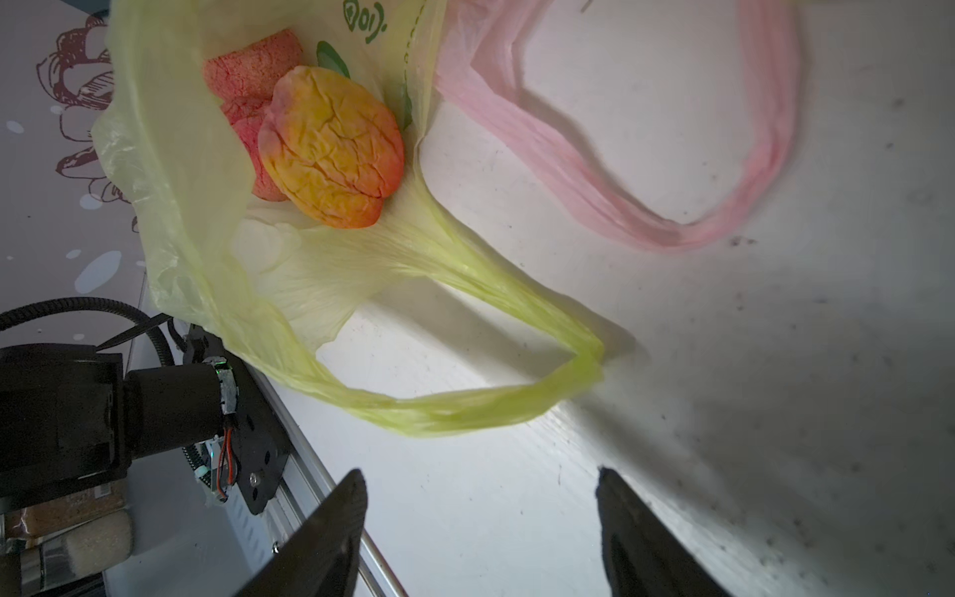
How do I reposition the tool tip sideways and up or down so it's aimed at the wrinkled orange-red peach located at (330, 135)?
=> Left: 0.069 m; up: 0.080 m.
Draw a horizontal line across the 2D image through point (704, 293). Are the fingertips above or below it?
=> Below.
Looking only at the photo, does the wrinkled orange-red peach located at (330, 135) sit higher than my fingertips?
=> Yes.
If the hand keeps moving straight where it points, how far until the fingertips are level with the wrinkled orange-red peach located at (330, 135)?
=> Approx. 0.103 m.
